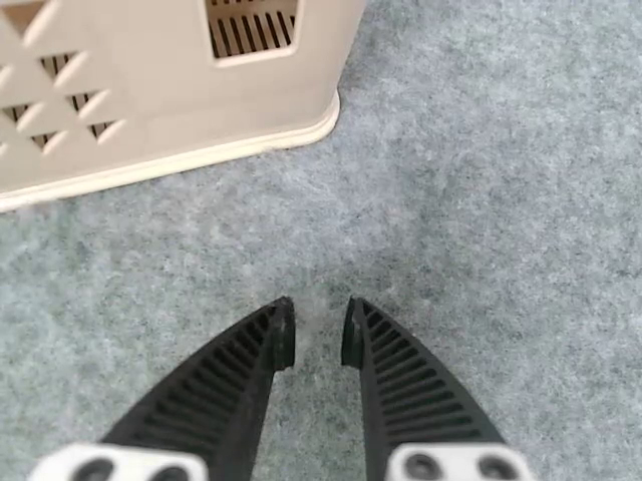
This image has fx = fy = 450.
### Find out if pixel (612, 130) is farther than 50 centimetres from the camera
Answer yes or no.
no

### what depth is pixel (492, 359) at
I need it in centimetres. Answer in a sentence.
The camera is 16.4 centimetres from pixel (492, 359).

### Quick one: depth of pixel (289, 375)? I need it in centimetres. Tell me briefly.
Approximately 15.2 centimetres.

